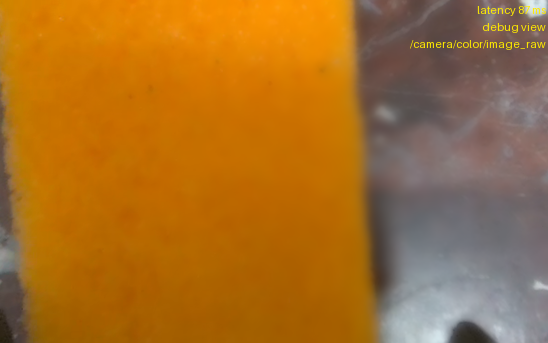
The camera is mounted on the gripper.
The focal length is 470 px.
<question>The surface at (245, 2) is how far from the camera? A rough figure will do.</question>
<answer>Looks like 8 cm.</answer>
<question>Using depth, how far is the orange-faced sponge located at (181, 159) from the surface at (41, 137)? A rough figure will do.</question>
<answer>Close to 3 cm.</answer>
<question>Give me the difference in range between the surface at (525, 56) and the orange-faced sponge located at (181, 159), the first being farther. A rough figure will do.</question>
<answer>By about 3 cm.</answer>
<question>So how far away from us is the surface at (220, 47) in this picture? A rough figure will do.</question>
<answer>Looks like 9 cm.</answer>
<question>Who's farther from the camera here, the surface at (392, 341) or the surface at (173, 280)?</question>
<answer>My answer is the surface at (392, 341).</answer>
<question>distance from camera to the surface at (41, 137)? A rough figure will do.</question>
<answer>8 cm from the camera.</answer>
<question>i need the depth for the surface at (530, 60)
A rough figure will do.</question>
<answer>Close to 12 cm.</answer>
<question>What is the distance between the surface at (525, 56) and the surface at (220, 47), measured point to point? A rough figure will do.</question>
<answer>~8 cm</answer>
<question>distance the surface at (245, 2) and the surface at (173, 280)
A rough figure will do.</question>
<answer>About 5 cm.</answer>
